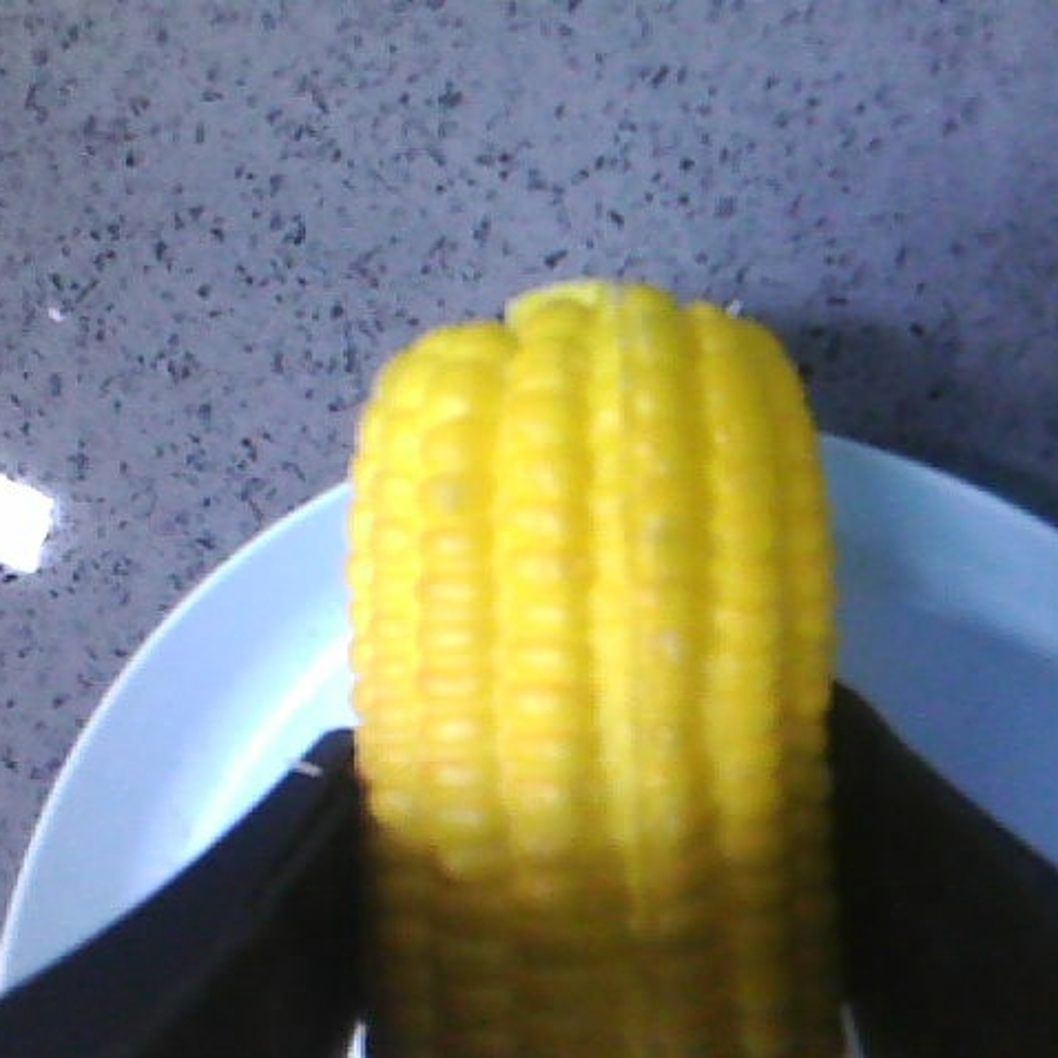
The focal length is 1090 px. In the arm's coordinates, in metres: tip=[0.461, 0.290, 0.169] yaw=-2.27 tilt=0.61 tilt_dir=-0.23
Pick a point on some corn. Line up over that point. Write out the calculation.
Corn: at (592, 563)
Spot straight below the gripper: (609, 804)
Error right in the image ≈ 0.007 m
Error up in the image ≈ 0.023 m
Image right, in the arm's axes = (cos(yaw), sin(yaw)) = (cos(-2.27), sin(-2.27)) = (-0.644, -0.765)
Image up, in the arm's axes = (-sin(yaw), cos(yaw)) = (0.765, -0.644)
Move = error right × image right + error up × image up = 0.007 × (-0.644, -0.765) + 0.023 × (0.765, -0.644) = (0.013, -0.020) m
Target = tip + move = (0.461, 0.290) + (0.013, -0.020) = (0.474, 0.270) m
Distance to move = √(0.013² + (-0.020)²) = 0.024 m
Lined up already (within 0.02 m)? 0.024 ≥ 0.02, so no
